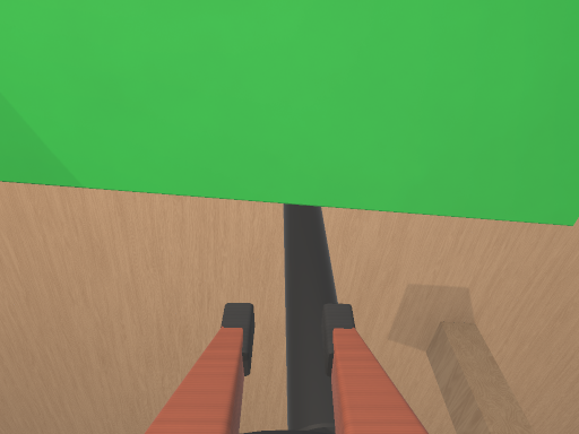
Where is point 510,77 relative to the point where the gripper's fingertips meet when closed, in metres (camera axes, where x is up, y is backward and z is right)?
(0.124, -0.116, 0.143)

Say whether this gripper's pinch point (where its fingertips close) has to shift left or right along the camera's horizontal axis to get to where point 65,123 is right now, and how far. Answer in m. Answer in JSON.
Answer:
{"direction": "left", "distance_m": 0.150}

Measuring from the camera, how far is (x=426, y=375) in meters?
1.509

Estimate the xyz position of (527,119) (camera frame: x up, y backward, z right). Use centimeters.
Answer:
(6.7, -26.4, 16.4)

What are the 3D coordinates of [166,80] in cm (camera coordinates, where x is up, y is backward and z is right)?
(8.7, -24.5, -7.8)

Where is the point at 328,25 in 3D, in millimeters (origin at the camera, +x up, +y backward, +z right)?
(114, -229, 23)

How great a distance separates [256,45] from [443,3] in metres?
0.113

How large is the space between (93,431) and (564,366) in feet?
6.452

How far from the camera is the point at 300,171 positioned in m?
0.282

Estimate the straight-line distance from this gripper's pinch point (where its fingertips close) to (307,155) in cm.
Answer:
16.3

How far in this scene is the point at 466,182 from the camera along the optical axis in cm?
29.1

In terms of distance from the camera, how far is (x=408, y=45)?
0.237 meters

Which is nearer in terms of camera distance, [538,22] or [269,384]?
[538,22]

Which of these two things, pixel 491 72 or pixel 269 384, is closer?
pixel 491 72

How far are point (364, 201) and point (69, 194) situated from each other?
0.972m

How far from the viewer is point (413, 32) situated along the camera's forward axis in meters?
0.232

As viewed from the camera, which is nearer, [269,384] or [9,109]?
[9,109]

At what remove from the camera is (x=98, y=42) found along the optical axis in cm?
23.1

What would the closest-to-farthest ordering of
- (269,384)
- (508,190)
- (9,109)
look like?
1. (9,109)
2. (508,190)
3. (269,384)

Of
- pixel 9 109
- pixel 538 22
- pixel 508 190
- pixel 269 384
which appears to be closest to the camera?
pixel 538 22

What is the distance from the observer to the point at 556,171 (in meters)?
0.287

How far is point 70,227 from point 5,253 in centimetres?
23.6

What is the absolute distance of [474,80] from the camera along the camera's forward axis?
249 millimetres

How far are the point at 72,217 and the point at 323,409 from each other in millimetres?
911

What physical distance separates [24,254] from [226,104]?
1163 mm

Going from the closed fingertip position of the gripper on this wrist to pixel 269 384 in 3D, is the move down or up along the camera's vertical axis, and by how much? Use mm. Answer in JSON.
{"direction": "down", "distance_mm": 629}

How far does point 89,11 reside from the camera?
222 mm
